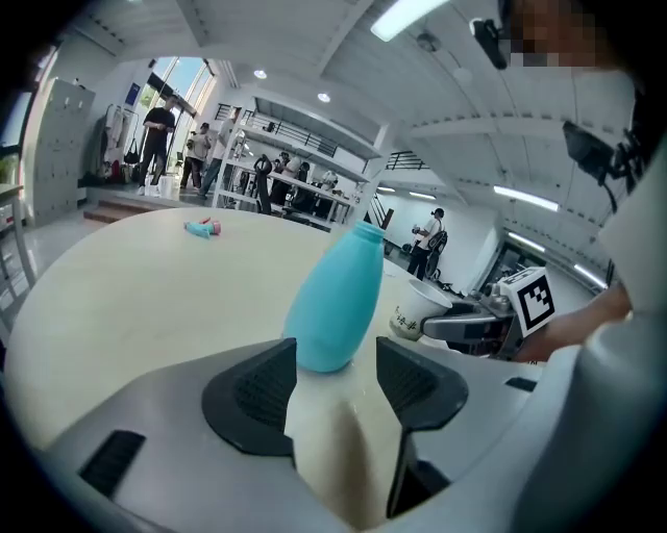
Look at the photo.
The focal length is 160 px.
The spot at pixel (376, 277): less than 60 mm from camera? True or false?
False

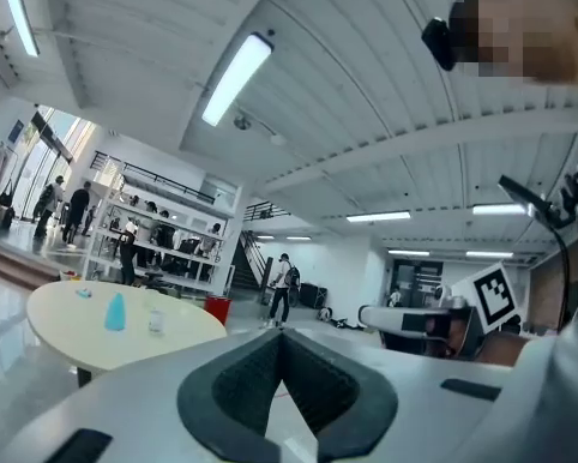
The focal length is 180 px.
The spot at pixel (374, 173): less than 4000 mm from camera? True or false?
True

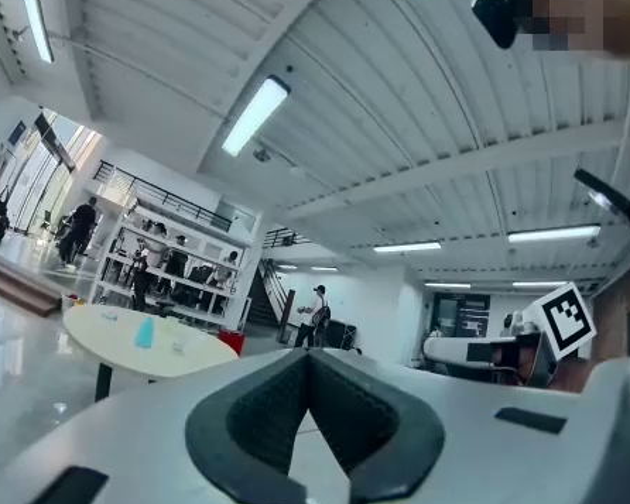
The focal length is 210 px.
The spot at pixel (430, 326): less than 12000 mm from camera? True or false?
True

